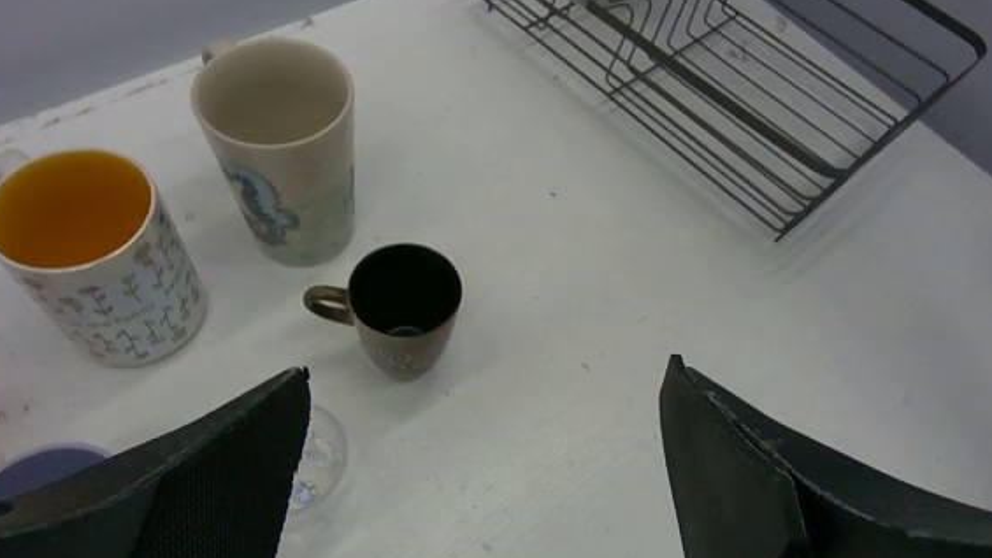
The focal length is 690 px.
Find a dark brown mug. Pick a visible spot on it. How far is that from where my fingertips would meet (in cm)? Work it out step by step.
Where the fingertips would meet: pixel (484, 417), depth ≈ 14.8 cm
Dark brown mug: pixel (402, 293), depth ≈ 45.3 cm
Ahead = object depth − fingertip depth = 45.3 − 14.8 = 30.5 cm
Right of the fingertips ≈ -7.1 cm
Down from the fingertips ≈ -3.1 cm
Distance = √(ahead² + right² + down²) = √(30.5² + (-7.1)² + (-3.1)²) = 31.5 cm
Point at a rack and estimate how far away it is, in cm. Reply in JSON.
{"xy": [769, 69], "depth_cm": 68.9}
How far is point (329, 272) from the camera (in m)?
0.505
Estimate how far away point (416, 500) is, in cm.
42.9
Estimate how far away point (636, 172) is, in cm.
59.4
